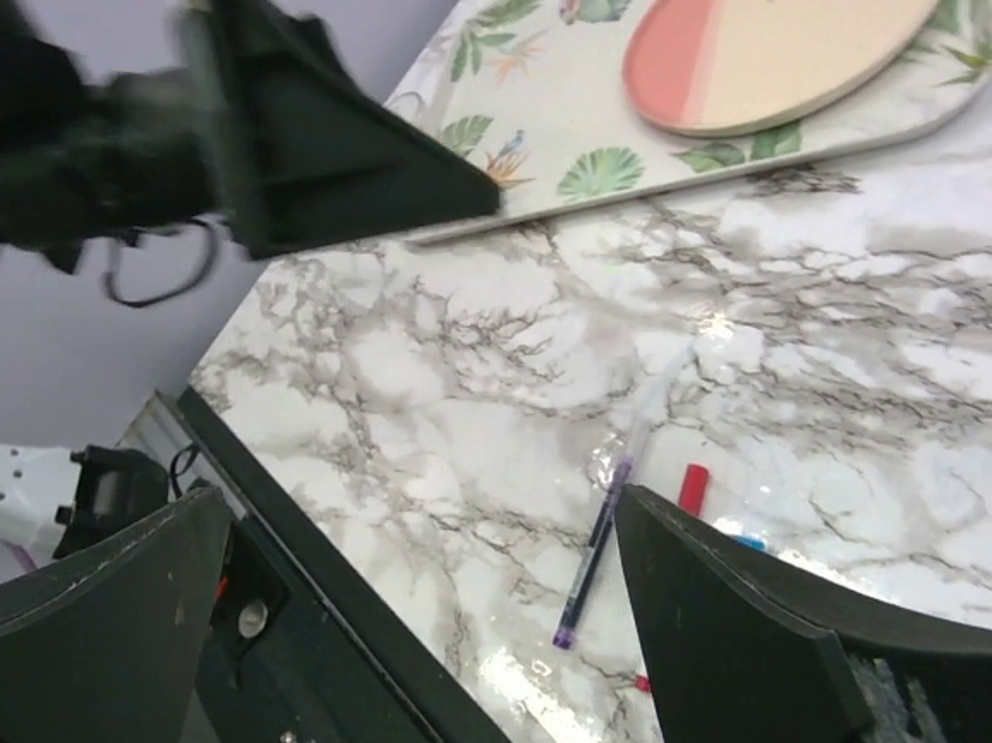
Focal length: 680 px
does the pen at <577, 608> fall within 10 centimetres of gripper tips
Return a boolean.
=> false
